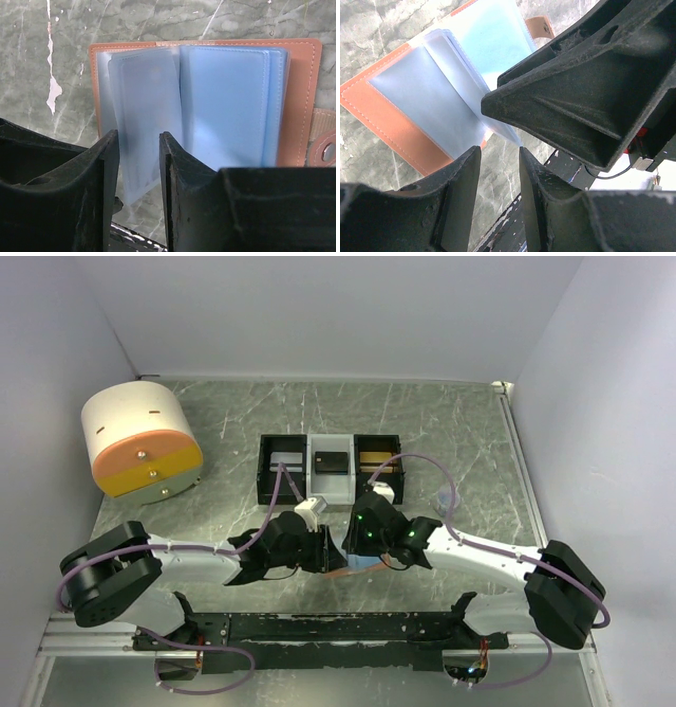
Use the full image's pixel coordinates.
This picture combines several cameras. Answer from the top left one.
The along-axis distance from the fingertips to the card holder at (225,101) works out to 1.2 centimetres.
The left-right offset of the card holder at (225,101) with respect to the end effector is 4.8 centimetres to the right.
